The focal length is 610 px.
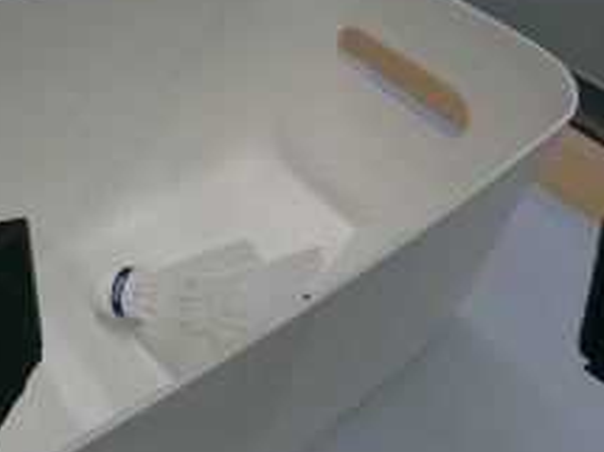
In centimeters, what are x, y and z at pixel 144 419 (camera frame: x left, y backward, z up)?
(3.5, -13.3, -4.2)

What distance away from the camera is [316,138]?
0.361 m

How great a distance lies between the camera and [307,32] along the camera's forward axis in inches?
12.70

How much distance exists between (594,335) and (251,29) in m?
0.269

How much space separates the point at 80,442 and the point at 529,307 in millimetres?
272

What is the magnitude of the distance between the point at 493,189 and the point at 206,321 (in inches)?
5.87

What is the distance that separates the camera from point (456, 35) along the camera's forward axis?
10.18 inches

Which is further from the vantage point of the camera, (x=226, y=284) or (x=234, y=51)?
(x=234, y=51)

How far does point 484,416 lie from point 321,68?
194mm

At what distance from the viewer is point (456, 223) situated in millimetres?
191

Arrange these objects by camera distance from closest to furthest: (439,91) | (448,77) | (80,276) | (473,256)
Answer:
(473,256)
(448,77)
(80,276)
(439,91)

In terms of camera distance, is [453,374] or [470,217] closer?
[470,217]

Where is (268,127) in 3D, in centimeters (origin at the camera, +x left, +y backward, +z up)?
(2.1, -37.4, 6.1)

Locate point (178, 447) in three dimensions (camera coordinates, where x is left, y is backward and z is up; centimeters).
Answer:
(3.3, -16.1, -5.9)

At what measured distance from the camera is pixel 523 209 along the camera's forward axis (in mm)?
385

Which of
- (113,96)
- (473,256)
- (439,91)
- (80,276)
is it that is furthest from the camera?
(439,91)

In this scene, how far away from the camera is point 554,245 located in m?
0.368

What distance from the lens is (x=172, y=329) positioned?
0.288m

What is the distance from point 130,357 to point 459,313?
0.171 m

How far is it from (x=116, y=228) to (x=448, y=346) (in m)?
0.188

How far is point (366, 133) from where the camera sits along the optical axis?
0.329 m

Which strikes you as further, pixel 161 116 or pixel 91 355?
pixel 161 116

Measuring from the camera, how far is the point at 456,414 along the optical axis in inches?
11.56
